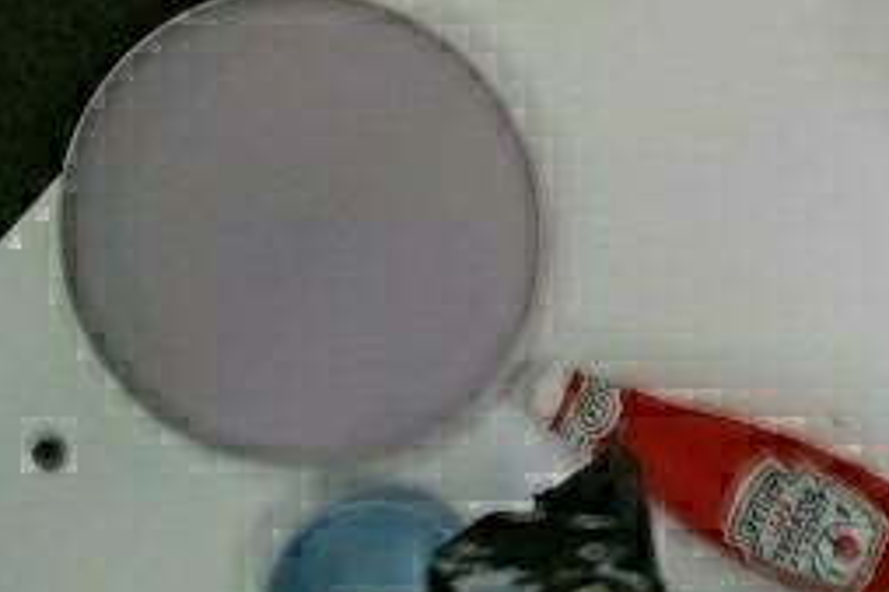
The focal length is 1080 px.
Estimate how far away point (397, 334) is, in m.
0.582
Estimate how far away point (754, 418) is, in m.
0.587
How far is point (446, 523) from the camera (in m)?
0.578
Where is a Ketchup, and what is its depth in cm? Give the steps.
Location: (782, 502)
Opposite edges: (699, 533), (752, 427)
Apparent size = √((752 - 699)² + (533 - 427)²) = 119 px
Actual size ≈ 6.0 cm
Depth = focal length · actual size / apparent size = 1080 · 6.0 / 119 = 54.5 cm
